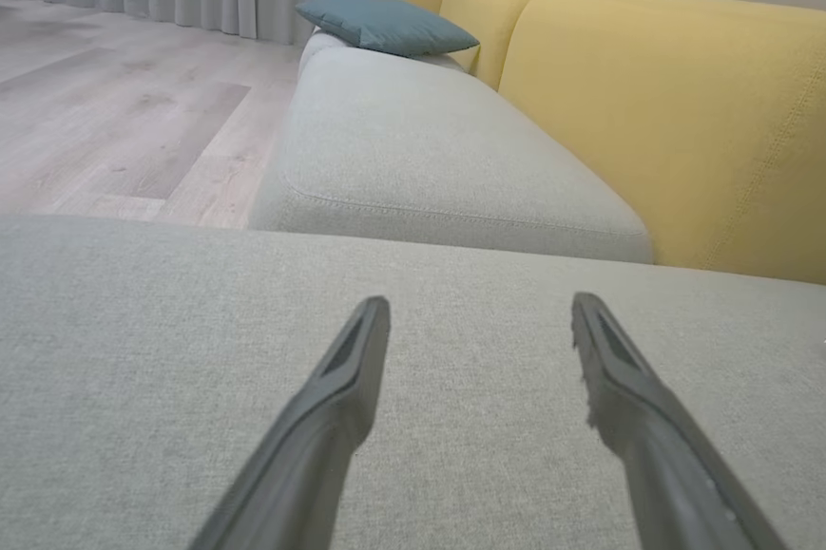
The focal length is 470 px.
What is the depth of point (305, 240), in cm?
38.2
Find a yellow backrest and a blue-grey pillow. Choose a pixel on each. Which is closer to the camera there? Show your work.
Yellow backrest: at (745, 112), depth ≈ 62.0 cm
Blue-grey pillow: at (390, 27), depth ≈ 149.2 cm
Comparison: 62.0 < 149.2
Closer to the camera: yellow backrest
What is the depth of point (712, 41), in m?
0.703
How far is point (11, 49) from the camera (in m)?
1.781
